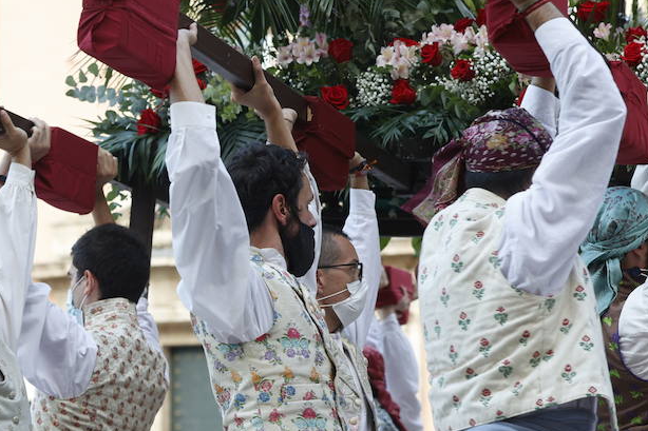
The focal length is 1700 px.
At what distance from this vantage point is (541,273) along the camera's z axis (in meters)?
3.66

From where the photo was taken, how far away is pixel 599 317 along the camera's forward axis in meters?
4.24

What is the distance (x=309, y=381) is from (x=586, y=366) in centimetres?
73

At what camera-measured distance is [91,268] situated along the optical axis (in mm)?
5106

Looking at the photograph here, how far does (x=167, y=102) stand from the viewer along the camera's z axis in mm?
5716

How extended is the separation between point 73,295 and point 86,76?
104 cm

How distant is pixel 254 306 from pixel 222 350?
0.56 ft

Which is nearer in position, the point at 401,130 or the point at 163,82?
the point at 163,82

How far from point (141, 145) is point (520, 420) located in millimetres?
2297

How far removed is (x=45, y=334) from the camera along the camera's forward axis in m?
4.64

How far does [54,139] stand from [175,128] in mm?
1260

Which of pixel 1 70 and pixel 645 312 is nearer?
pixel 645 312

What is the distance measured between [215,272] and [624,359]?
1.13 meters

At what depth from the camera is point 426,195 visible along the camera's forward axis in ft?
13.7

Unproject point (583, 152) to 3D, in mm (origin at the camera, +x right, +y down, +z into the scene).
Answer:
(548, -133, 3660)

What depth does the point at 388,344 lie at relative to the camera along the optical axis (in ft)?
22.0

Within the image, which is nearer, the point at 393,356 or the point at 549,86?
the point at 549,86

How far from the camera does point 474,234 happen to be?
383 centimetres

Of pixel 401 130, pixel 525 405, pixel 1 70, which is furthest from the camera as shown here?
pixel 1 70

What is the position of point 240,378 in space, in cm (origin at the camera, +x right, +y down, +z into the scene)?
(-20, 39, 408)

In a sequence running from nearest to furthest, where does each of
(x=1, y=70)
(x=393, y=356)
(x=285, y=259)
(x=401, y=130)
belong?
(x=285, y=259) < (x=401, y=130) < (x=393, y=356) < (x=1, y=70)

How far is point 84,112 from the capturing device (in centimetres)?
1610

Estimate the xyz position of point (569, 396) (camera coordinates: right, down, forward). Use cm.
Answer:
(52, 39, 363)
